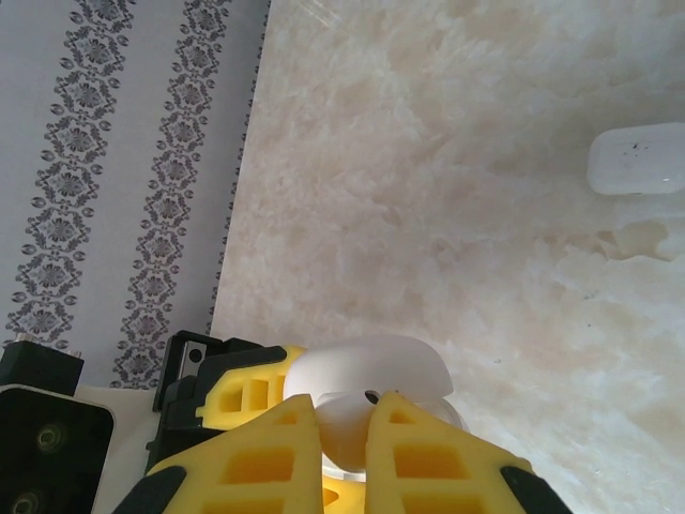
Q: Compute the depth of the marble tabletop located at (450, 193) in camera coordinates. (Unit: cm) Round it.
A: 38 centimetres
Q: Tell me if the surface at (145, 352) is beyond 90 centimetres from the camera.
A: no
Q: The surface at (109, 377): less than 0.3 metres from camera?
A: no
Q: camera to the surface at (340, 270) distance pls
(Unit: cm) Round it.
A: 46 centimetres
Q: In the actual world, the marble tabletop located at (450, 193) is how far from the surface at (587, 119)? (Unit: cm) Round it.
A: 12 centimetres
